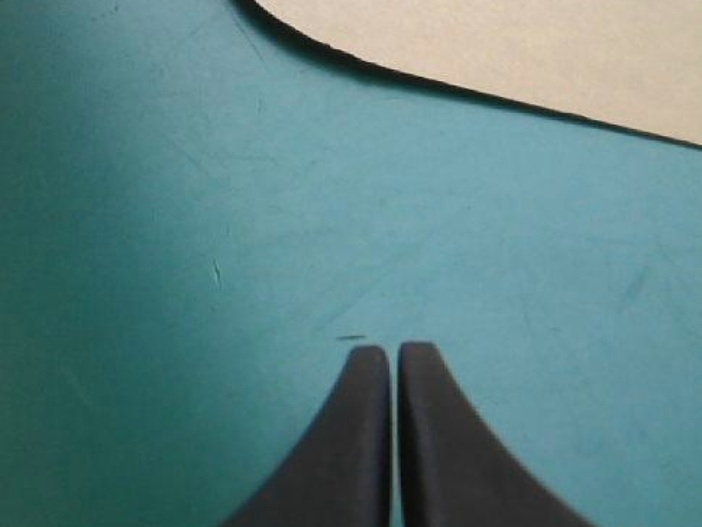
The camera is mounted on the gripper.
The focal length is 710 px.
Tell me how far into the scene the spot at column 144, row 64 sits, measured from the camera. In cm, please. 28.4
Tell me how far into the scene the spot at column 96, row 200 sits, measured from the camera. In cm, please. 25.9
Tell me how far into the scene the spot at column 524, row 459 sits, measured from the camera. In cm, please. 22.7
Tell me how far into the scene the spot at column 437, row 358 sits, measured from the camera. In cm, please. 10.8
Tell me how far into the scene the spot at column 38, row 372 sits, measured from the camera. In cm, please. 23.5
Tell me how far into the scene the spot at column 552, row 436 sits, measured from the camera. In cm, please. 23.1
